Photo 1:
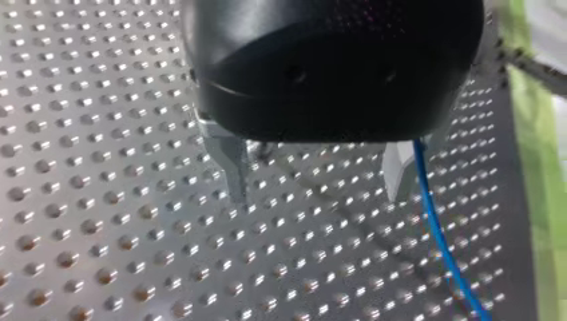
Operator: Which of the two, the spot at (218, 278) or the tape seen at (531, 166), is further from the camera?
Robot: tape seen at (531, 166)
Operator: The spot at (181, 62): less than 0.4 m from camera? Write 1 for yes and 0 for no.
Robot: 1
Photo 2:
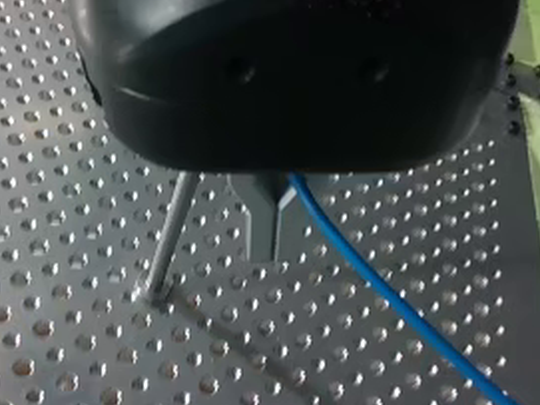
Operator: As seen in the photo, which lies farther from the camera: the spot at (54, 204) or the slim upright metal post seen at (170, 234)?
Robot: spot at (54, 204)
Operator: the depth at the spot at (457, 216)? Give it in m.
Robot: 0.400
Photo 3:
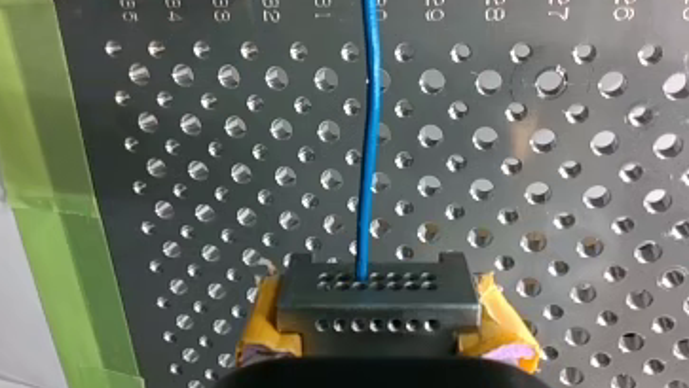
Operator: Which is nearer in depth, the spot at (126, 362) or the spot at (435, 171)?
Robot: spot at (435, 171)
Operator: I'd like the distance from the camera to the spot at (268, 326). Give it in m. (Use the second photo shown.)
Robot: 0.307
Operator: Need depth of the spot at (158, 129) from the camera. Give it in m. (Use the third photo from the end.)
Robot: 0.260
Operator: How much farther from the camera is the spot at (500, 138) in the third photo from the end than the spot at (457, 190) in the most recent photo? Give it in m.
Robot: 0.170
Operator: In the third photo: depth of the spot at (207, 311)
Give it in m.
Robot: 0.277
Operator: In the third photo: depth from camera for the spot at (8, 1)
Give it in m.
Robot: 0.244
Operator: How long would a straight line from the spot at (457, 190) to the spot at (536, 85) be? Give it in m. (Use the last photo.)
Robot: 0.047
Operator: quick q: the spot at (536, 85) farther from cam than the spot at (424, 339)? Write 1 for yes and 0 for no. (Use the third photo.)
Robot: 1
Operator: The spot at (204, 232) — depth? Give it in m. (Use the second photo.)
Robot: 0.330
